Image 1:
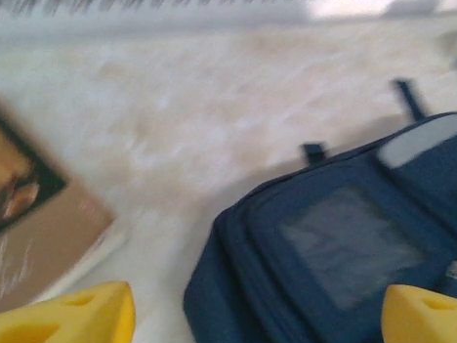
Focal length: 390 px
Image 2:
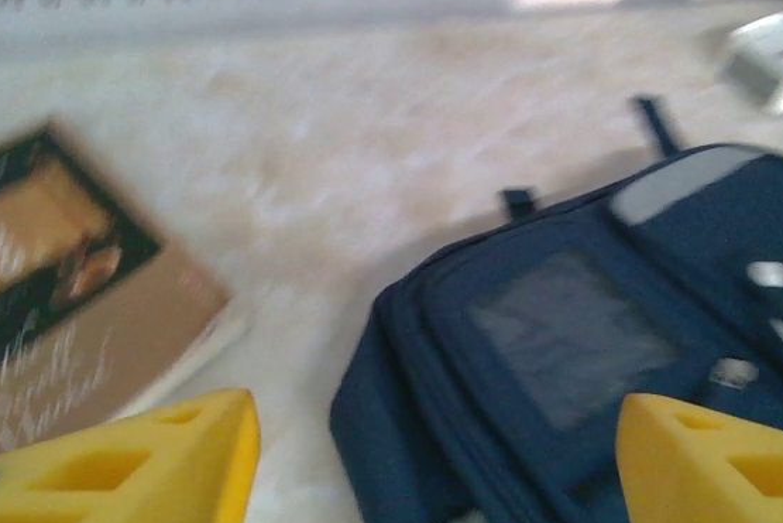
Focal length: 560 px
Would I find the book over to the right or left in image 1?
Left.

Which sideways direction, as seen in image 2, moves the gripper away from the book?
Right.

